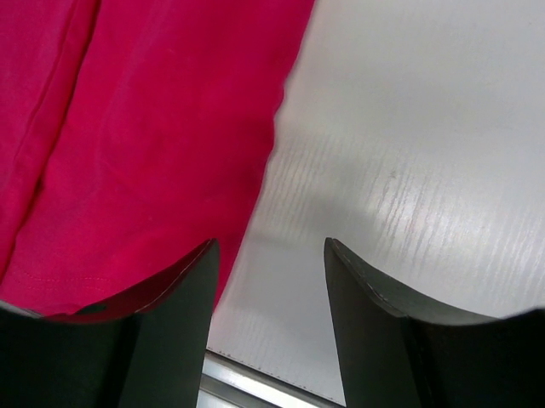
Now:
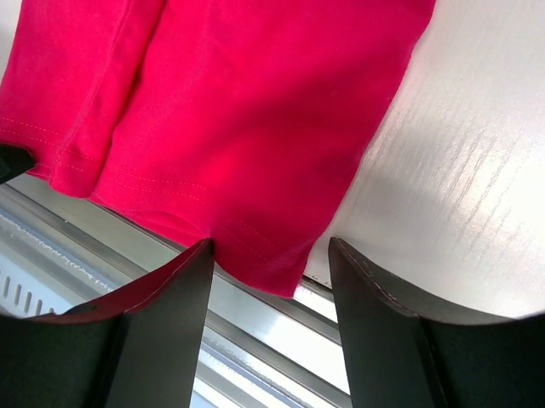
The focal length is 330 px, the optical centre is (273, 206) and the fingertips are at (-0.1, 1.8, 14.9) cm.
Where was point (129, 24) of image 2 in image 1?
[29, 143]
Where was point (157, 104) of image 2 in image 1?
[57, 215]
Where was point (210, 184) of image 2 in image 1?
[116, 278]
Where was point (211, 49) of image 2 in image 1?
[104, 170]
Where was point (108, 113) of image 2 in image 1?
[10, 221]
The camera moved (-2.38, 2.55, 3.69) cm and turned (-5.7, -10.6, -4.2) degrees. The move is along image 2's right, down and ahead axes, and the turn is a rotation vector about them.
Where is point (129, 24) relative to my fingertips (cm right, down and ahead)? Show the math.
Same point in image 1: (29, 143)
Lens distortion: small
Corrected for the turn = (29, 143) rotated by (5.7, 10.6, 4.2) degrees = (114, 103)
Parallax in y = 103 − 24 = 79 px
Pixels from centre = 103 − 206 = -103 px
Depth = (focal length × move down − pixels from centre × move ahead) ÷ parallax = (330 × 2.55 − (-103) × 3.69) ÷ 79 = (841.5 − (-380.07)) ÷ 79 = 1221.57 ÷ 79 = 15.5 cm
Right of the camera = (x − centre x) × depth ÷ focal length = (129 − 273) × 15.5 ÷ 330 = -6.8 cm
Down from the camera = (y − centre y) × depth ÷ focal length = (24 − 206) × 15.5 ÷ 330 = -8.5 cm
Offset = (right, down, depth) − fingertips = (-6.8, -8.5, 15.5) − (-0.1, 1.8, 14.9) = (-6.7, -10.3, 0.6) cm
Between the fingers? no
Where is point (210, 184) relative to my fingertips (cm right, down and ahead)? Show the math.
Same point in image 1: (116, 278)
Lens distortion: small
Corrected for the turn = (116, 278) rotated by (5.7, 10.6, 4.2) degrees = (184, 232)
Parallax in y = 232 − 184 = 48 px
Pixels from centre = 232 − 206 = 26 px
Depth = (focal length × move down − pixels from centre × move ahead) ÷ parallax = (330 × 2.55 − 26 × 3.69) ÷ 48 = (841.5 − 95.94) ÷ 48 = 745.56 ÷ 48 = 15.5 cm
Right of the camera = (x − centre x) × depth ÷ focal length = (210 − 273) × 15.5 ÷ 330 = -3.0 cm
Down from the camera = (y − centre y) × depth ÷ focal length = (184 − 206) × 15.5 ÷ 330 = -1.0 cm
Offset = (right, down, depth) − fingertips = (-3.0, -1.0, 15.5) − (-0.1, 1.8, 14.9) = (-2.9, -2.8, 0.6) cm
Between the fingers? no
